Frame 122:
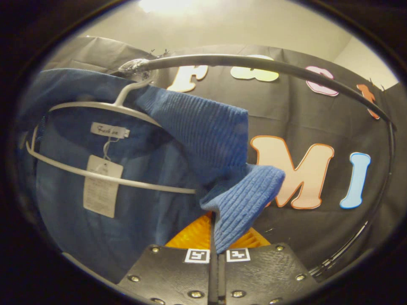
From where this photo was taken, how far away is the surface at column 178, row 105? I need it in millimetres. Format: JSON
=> {"estimate_mm": 129}
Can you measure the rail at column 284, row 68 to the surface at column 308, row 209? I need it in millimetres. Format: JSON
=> {"estimate_mm": 551}
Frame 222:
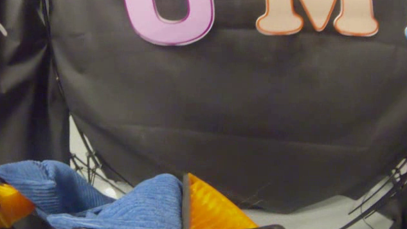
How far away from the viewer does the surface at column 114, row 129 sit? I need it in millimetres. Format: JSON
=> {"estimate_mm": 737}
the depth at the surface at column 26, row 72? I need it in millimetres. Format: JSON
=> {"estimate_mm": 487}
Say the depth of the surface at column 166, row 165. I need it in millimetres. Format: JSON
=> {"estimate_mm": 784}
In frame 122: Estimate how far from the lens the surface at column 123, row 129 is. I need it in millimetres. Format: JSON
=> {"estimate_mm": 154}
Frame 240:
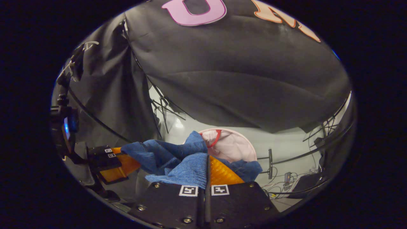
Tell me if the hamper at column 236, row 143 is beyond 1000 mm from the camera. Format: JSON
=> {"estimate": false}
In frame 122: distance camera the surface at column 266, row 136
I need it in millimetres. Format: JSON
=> {"estimate_mm": 448}
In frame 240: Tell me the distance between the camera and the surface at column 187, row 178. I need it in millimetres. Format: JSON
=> {"estimate_mm": 82}
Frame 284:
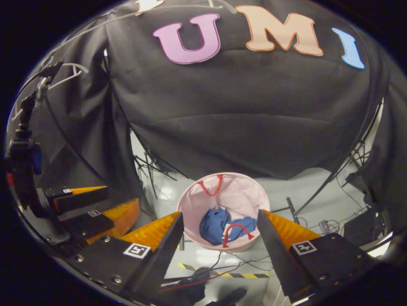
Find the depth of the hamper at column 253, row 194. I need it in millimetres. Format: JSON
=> {"estimate_mm": 562}
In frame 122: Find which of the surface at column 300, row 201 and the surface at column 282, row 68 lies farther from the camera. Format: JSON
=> {"estimate": "surface at column 300, row 201"}
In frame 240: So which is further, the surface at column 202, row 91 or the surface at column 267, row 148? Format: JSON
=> {"estimate": "surface at column 267, row 148"}
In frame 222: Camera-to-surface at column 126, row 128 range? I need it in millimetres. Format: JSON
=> {"estimate_mm": 719}
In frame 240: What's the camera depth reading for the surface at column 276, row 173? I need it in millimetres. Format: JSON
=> {"estimate_mm": 552}
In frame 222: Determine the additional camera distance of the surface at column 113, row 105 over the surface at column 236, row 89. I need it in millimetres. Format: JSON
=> {"estimate_mm": 130}
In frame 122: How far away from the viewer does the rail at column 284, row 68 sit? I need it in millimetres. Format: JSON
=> {"estimate_mm": 98}
